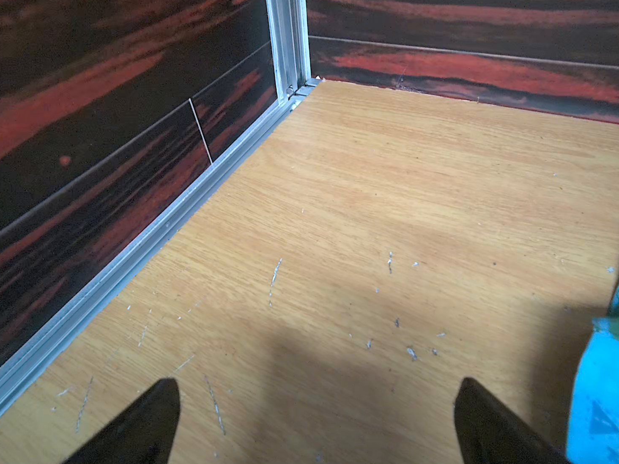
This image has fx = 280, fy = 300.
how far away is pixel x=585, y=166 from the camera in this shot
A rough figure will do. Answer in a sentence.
Pixel x=585, y=166 is at a depth of 26 cm.
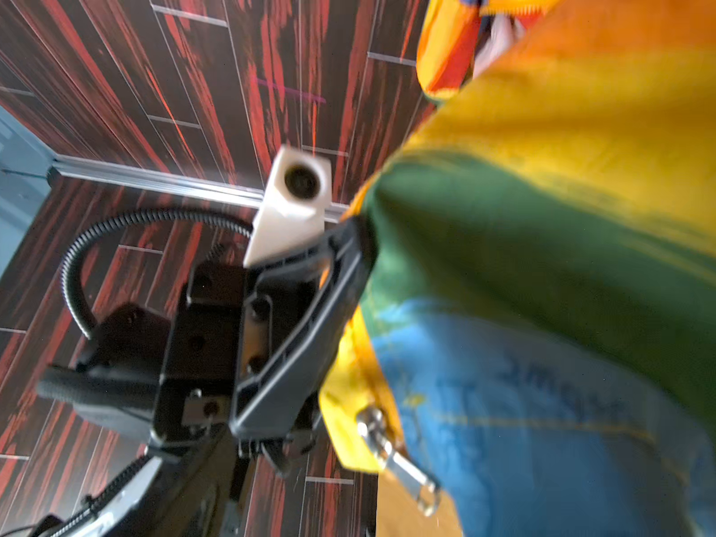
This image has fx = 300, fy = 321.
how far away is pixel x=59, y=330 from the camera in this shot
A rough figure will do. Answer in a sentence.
Pixel x=59, y=330 is at a depth of 69 cm.
